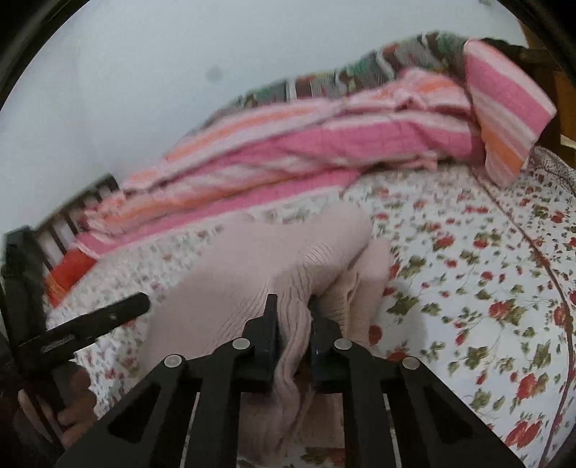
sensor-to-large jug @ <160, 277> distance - No large jug visible
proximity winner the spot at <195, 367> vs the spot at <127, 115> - The spot at <195, 367>
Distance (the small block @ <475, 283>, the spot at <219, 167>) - Small block not found
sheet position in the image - <467, 274>
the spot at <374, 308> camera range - 0.15m
